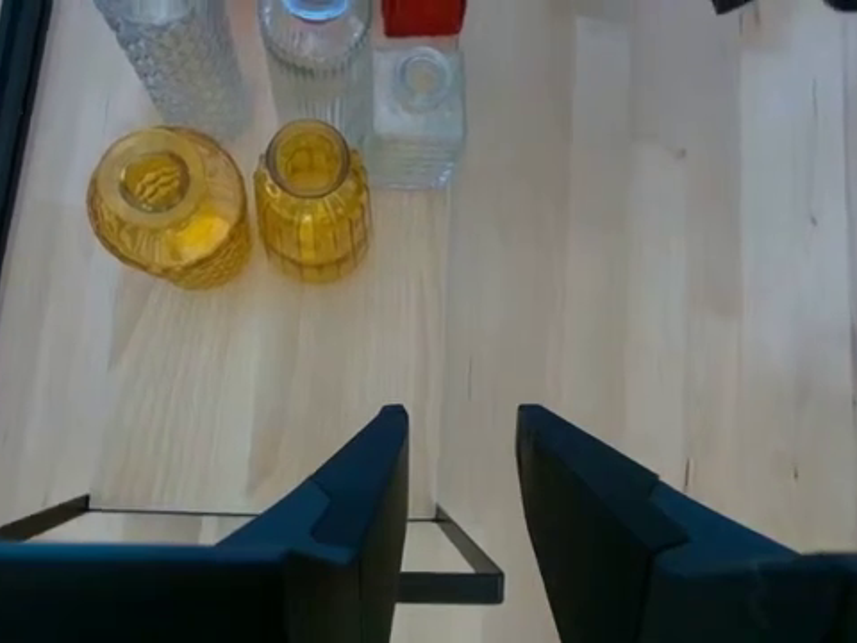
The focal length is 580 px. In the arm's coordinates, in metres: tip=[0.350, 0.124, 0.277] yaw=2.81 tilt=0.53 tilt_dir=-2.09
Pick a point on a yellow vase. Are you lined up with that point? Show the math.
Yellow vase: pixel (165, 186)
Where the gripper would land: (376, 429)
Gap right in the image ≈ -0.100 m
Gap up in the image ≈ 0.104 m
Image right, in the arm's axes = (cos(yaw), sin(yaw)) = (cos(2.81), sin(2.81)) = (-0.946, 0.326)
Image up, in the arm's axes = (-sin(yaw), cos(yaw)) = (-0.326, -0.946)
Move = gap right × image right + gap up × image up = -0.100 × (-0.946, 0.326) + 0.104 × (-0.326, -0.946) = (0.061, -0.131) m
Target = tip + move = (0.350, 0.124) + (0.061, -0.131) = (0.411, -0.007) m
Distance to move = √(0.061² + (-0.131)²) = 0.145 m
Lined up (within 0.02 m)? 0.145 ≥ 0.02, so no
